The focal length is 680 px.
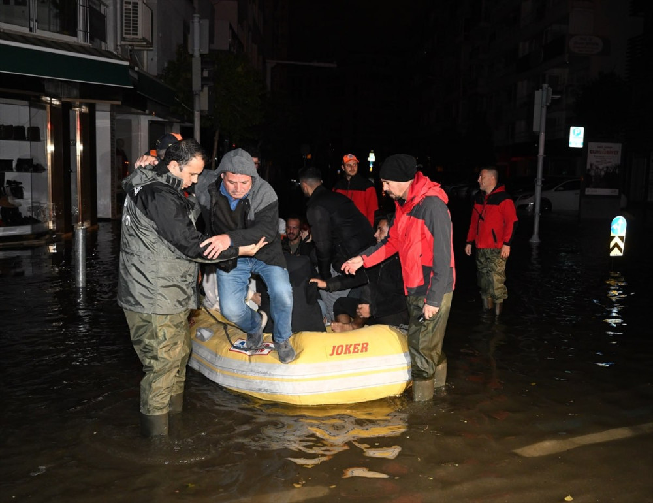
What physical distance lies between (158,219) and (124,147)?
1941 centimetres

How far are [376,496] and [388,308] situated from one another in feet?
8.97

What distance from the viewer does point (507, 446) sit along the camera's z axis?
4719 mm

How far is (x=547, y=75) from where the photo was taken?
4638 centimetres

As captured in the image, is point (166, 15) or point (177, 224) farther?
point (166, 15)

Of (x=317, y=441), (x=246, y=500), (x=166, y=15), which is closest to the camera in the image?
(x=246, y=500)

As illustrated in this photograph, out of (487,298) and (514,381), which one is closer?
(514,381)

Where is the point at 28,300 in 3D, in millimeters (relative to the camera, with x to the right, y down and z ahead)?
(-4009, 654, 9180)

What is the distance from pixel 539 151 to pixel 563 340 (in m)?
12.2

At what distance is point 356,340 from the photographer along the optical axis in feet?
18.5

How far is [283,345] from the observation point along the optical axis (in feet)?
18.0

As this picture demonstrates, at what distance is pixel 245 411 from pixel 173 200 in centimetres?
185

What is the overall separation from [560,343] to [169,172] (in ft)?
16.1

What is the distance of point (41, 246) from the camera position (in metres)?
14.6

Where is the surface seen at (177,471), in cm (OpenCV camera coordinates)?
(-93, 137, 426)

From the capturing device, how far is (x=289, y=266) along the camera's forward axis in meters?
6.27

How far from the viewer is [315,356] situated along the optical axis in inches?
216

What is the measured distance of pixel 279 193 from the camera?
4125cm

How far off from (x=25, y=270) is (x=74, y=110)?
734cm

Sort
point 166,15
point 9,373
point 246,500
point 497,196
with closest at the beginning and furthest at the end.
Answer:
1. point 246,500
2. point 9,373
3. point 497,196
4. point 166,15

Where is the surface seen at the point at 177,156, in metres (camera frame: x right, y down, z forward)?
(-1.00, -0.64, 4.61)

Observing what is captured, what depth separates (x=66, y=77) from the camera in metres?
13.4

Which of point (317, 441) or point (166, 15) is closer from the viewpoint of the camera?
point (317, 441)
